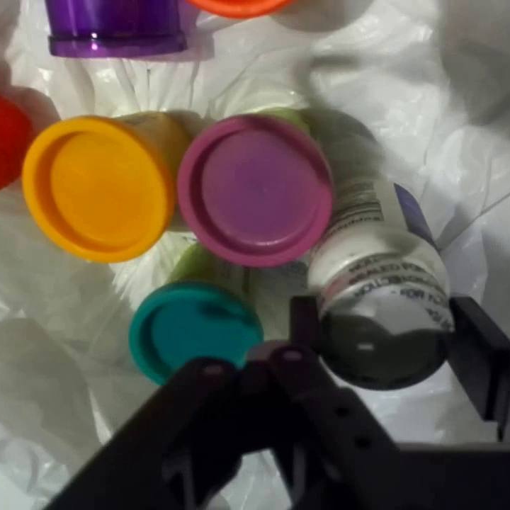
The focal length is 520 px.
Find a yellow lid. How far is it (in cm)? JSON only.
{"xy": [99, 190], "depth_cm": 17.5}
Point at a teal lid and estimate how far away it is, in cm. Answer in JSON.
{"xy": [193, 321], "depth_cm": 19.1}
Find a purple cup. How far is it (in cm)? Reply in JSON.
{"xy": [103, 29], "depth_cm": 16.2}
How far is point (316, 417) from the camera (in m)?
0.095
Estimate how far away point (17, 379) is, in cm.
19.5
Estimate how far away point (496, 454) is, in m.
0.095
